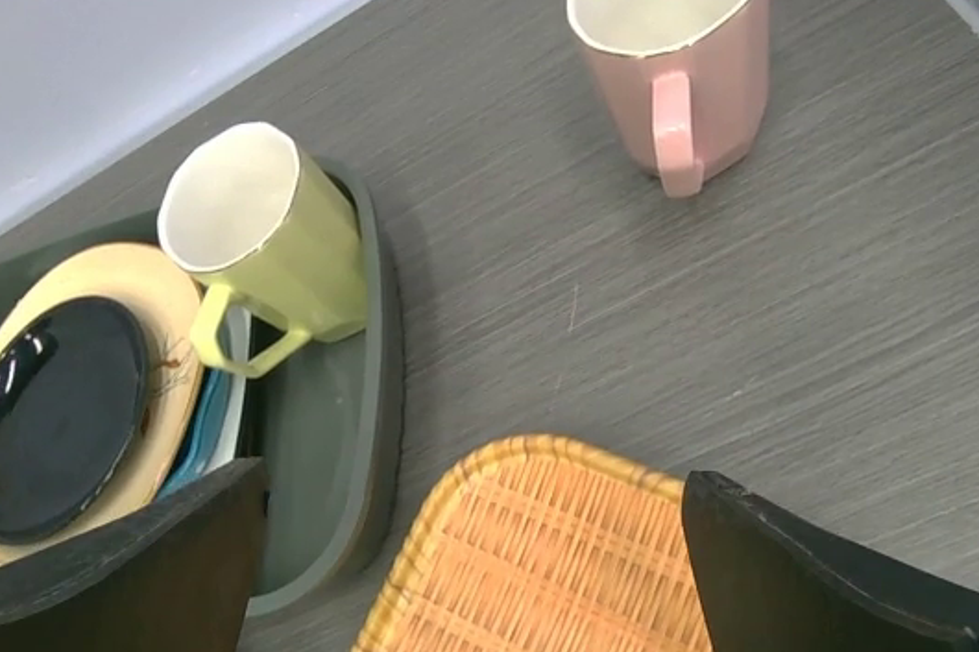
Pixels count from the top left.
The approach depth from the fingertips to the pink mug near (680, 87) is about 20 centimeters.
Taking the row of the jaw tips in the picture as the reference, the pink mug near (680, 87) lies above it.
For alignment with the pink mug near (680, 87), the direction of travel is right.
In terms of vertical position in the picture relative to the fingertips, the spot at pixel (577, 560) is further down.
